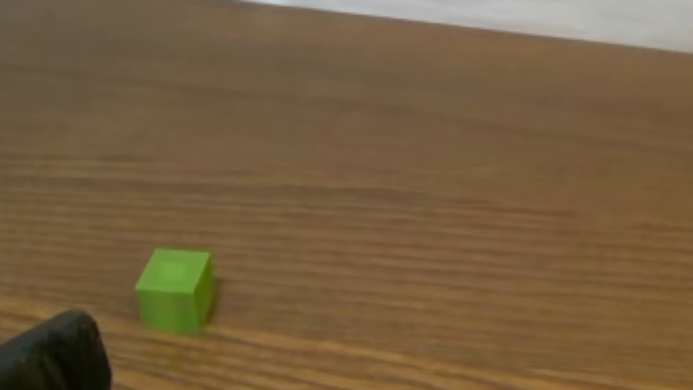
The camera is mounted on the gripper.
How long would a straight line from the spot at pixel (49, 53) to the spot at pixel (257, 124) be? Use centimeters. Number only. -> 19.9
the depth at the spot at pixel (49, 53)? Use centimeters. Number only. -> 55.9
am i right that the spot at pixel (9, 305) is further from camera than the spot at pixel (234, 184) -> no
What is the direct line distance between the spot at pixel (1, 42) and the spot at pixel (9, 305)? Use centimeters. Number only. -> 30.4
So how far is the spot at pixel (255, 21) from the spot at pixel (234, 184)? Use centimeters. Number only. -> 24.2
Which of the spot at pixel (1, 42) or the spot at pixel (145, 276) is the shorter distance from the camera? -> spot at pixel (145, 276)
